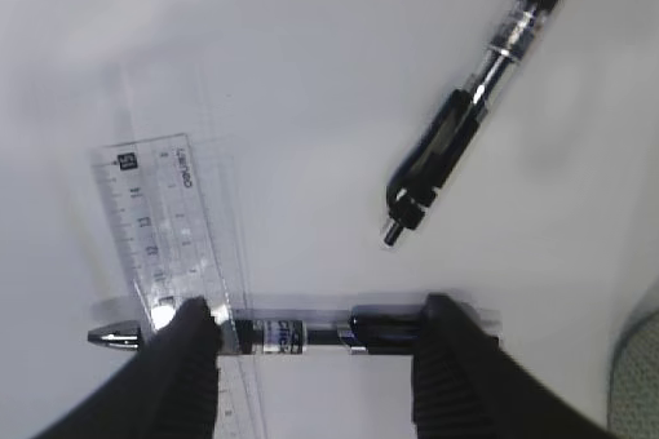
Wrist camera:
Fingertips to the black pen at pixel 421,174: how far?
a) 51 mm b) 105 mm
b
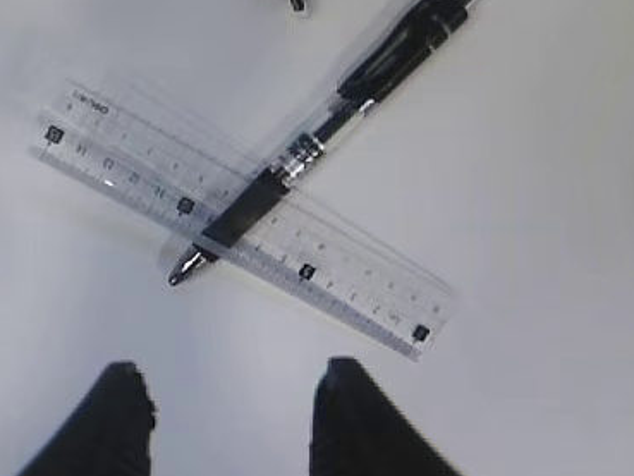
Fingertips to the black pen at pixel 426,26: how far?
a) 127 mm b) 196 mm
b
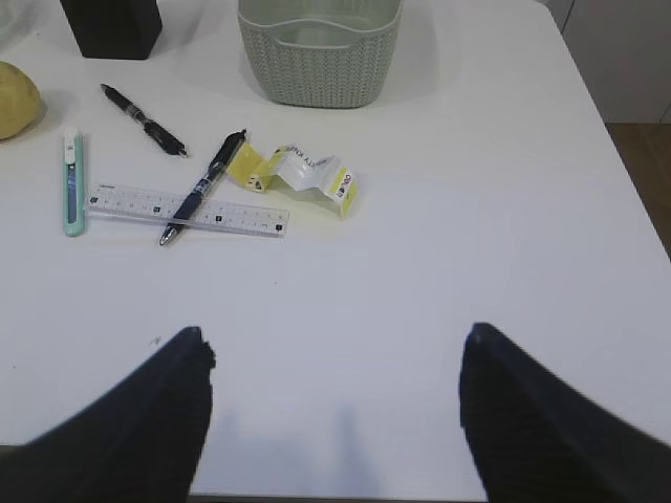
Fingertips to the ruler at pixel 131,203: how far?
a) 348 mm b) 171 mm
a
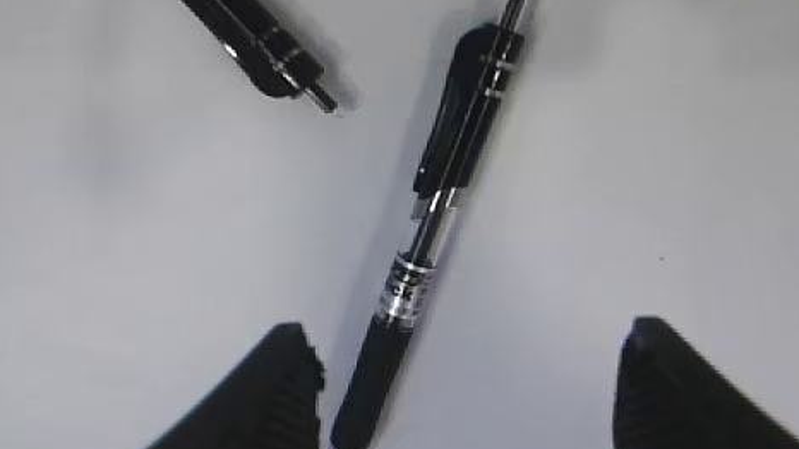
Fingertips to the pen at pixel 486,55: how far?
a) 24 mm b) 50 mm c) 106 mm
c
